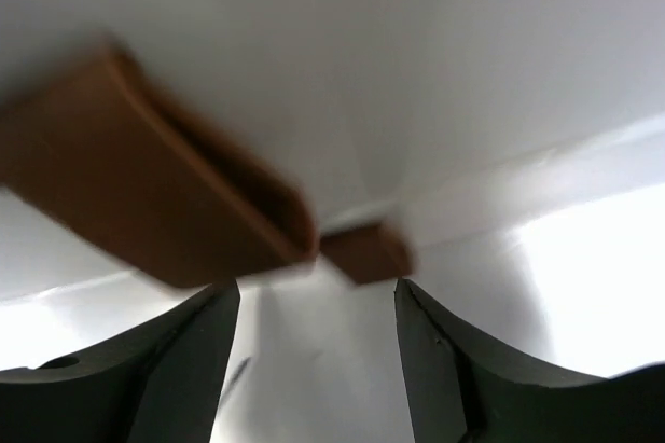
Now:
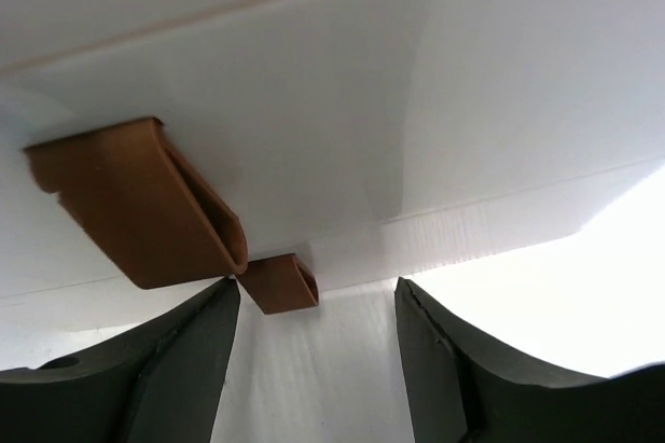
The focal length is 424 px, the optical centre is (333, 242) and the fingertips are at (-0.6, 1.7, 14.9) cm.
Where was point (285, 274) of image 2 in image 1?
[367, 248]
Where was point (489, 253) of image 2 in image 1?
[625, 190]
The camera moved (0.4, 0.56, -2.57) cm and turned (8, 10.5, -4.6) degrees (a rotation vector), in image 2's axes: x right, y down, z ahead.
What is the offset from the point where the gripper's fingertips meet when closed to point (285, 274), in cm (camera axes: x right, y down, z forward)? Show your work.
Match in image 1: (367, 248)
Lens distortion: small
Corrected for the turn = (367, 248) rotated by (-8, -10.5, 4.6) degrees = (286, 308)
Disparity in y = 308 − 274 = 34 px
Pixels from centre = 308 − 242 = 66 px
Depth = (focal length × move down − pixels from centre × move ahead) ÷ disparity = (424 × 0.56 − 66 × (-2.57)) ÷ 34 = (237.44 − (-169.62)) ÷ 34 = 407.06 ÷ 34 = 12.0 cm
Right of the camera = (x − centre x) × depth ÷ focal length = (285 − 333) × 12.0 ÷ 424 = -1.4 cm
Down from the camera = (y − centre y) × depth ÷ focal length = (274 − 242) × 12.0 ÷ 424 = 0.9 cm
Offset = (right, down, depth) − fingertips = (-1.4, 0.9, 12.0) − (-0.6, 1.7, 14.9) = (-0.8, -0.8, -2.9) cm
Would closing now pinch that exact spot? no
